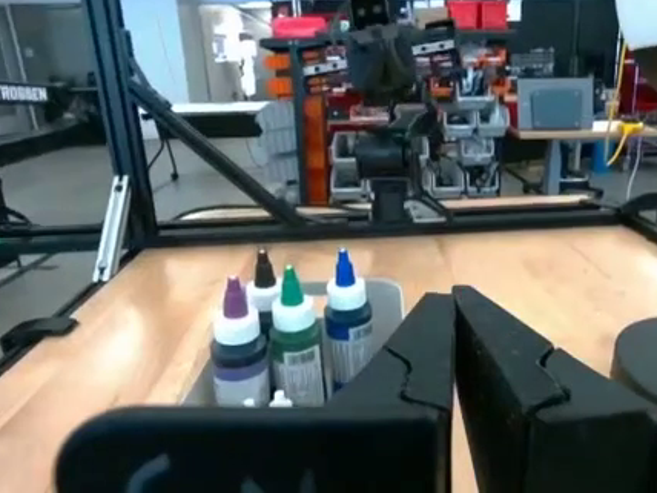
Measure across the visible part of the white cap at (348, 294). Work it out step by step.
Real size ≈ 2.7 cm
Edge pixels: (327, 294), (366, 294)
Size in the image = 366 - 327 = 39 px
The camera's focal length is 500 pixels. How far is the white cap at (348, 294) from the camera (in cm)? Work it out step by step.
Depth = focal length × real size / size in the image = 500 × 2.7 / 39 = 34.6 cm
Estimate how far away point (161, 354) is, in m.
0.448
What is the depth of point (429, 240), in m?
0.720
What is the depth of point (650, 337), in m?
0.407
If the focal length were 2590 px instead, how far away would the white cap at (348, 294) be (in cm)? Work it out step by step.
Depth = focal length × real size / size in the image = 2590 × 2.7 / 39 = 179.3 cm
